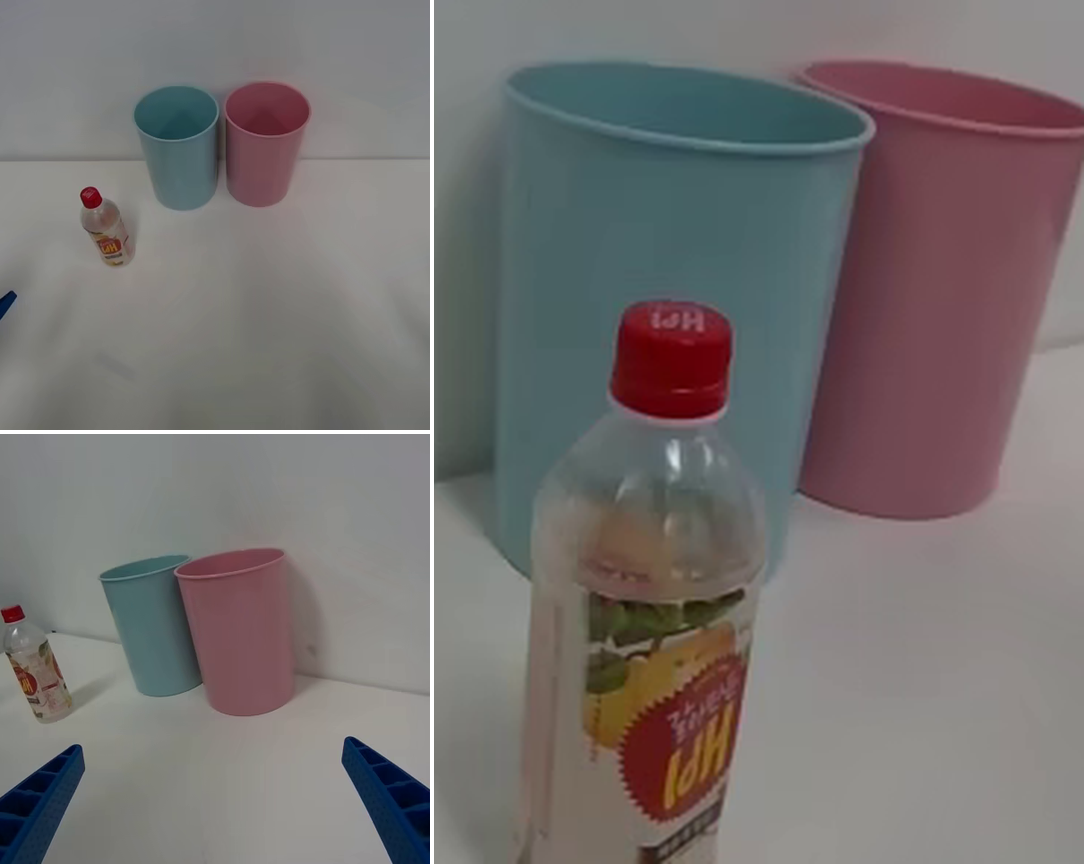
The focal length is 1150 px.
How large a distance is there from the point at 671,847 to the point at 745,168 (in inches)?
9.63

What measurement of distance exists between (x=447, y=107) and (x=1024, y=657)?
37.2 centimetres

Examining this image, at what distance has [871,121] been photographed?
50.9cm

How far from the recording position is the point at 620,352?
30.1 cm

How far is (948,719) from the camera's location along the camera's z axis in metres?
0.49

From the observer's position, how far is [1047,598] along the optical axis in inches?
23.06

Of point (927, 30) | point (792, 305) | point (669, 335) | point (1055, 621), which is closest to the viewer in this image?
point (669, 335)

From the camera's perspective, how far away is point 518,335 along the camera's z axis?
503 mm

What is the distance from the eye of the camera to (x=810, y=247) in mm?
479

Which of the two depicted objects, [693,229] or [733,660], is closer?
[733,660]

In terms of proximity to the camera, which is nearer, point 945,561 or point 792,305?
point 792,305

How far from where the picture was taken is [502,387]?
1.731 ft

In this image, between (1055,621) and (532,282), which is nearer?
(532,282)

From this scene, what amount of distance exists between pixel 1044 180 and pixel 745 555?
325mm

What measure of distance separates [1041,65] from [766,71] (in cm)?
22.8

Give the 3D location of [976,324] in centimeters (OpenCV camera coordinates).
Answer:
(11.2, -5.6, 59.2)

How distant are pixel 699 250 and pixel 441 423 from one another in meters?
0.22

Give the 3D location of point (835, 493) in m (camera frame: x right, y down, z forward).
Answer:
(0.043, 0.034, 0.641)

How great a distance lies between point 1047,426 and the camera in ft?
2.55

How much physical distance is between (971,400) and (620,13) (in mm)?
268

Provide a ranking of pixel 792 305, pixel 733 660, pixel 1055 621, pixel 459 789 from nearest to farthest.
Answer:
1. pixel 733 660
2. pixel 459 789
3. pixel 792 305
4. pixel 1055 621

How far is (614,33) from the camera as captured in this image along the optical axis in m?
0.56

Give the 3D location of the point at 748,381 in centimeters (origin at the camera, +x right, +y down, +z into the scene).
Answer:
(-0.4, -2.2, 49.5)
